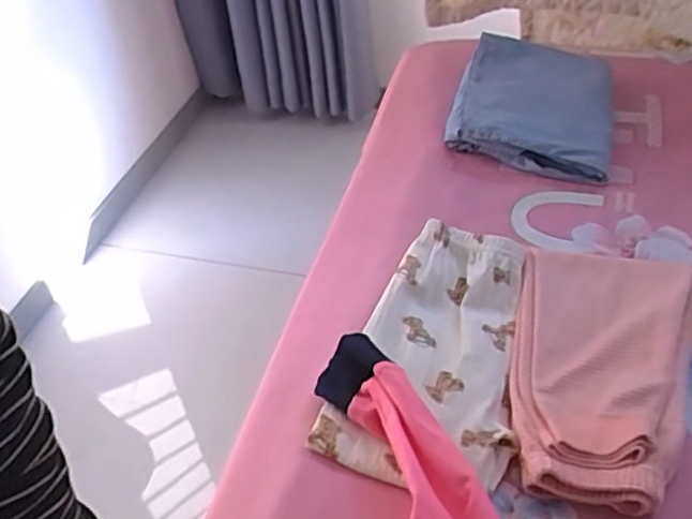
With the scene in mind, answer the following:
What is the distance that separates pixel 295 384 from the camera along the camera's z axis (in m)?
0.599

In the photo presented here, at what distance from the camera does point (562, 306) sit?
2.108 ft

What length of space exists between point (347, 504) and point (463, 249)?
0.275 metres

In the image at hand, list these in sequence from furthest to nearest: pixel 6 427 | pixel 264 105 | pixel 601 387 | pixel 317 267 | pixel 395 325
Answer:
pixel 264 105 → pixel 317 267 → pixel 395 325 → pixel 601 387 → pixel 6 427

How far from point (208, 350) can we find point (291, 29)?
779 mm

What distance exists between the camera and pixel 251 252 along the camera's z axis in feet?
4.535

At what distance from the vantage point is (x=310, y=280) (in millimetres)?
679

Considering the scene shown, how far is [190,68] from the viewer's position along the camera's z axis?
1677 mm

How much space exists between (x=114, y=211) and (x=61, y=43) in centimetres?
36.3

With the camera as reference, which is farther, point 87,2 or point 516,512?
point 87,2

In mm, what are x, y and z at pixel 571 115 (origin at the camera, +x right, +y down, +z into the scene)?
(267, -171, 812)

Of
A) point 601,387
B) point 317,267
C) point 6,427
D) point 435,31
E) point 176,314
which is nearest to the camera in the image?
point 6,427

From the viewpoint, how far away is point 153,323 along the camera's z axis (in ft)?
5.330

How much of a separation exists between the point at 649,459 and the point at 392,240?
317mm

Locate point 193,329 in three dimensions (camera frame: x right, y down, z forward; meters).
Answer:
(-0.355, 0.163, 1.590)

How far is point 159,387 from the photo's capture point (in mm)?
1783

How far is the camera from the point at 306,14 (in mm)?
1576

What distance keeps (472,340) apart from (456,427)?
3.59 inches

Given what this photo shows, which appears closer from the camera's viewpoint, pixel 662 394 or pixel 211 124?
pixel 662 394

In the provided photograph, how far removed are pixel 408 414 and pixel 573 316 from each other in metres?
0.200

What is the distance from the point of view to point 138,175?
1573 mm

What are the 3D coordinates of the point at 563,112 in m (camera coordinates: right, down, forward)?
(0.262, -0.177, 0.821)

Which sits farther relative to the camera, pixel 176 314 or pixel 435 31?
pixel 176 314
